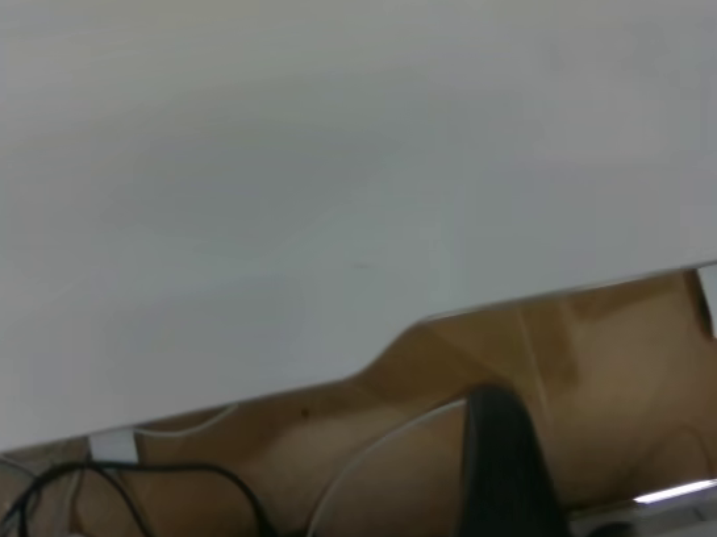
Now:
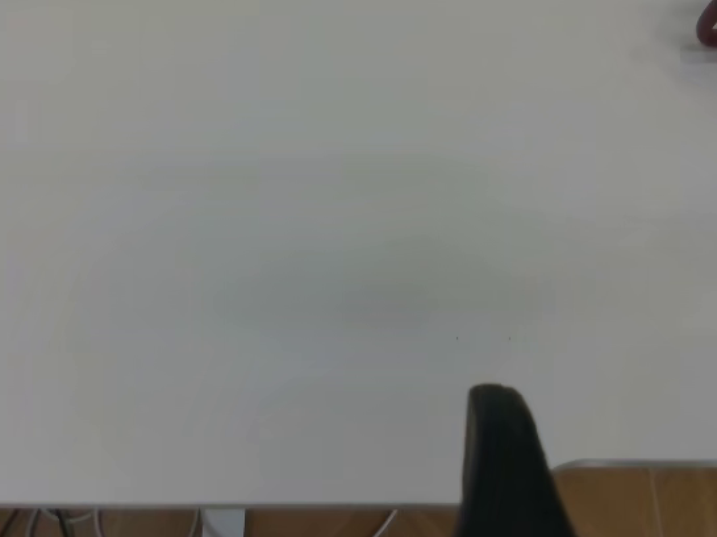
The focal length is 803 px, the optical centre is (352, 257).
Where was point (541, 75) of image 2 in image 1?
out of view
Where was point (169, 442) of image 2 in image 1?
out of view
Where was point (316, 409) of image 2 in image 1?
[157, 318]
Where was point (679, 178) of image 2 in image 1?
[499, 1]
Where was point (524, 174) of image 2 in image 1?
[339, 19]
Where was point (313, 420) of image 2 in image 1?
[156, 329]
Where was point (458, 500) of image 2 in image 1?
[319, 380]
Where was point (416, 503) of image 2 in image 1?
[278, 391]
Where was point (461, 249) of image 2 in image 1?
[284, 116]
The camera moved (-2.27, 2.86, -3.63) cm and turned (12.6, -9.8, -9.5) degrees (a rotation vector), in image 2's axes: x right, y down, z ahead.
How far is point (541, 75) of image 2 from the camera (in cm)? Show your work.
Match in image 1: out of view, so can't triangulate
Depth by eye ≈ 58.0 cm
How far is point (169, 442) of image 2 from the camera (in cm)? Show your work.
Match in image 1: out of view, so can't triangulate
Depth by eye ≈ 46.7 cm
